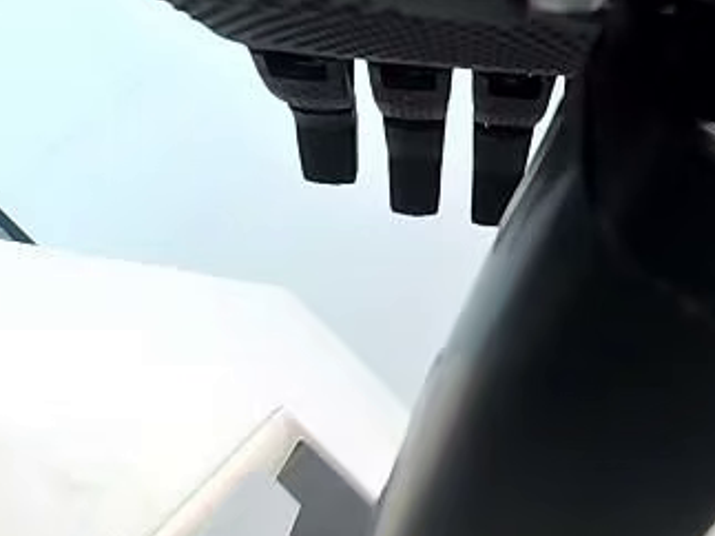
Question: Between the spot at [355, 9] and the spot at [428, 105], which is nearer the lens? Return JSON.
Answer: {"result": "spot at [355, 9]"}

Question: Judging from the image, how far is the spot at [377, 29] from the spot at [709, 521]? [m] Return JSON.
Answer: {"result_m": 0.066}

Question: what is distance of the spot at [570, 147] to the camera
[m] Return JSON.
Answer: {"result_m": 0.061}

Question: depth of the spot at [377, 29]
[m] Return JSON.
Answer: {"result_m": 0.073}

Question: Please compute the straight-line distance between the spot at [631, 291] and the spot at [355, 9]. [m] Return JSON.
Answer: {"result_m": 0.039}

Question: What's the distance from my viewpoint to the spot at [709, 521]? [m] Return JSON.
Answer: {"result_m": 0.070}

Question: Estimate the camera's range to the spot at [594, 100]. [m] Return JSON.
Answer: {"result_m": 0.058}

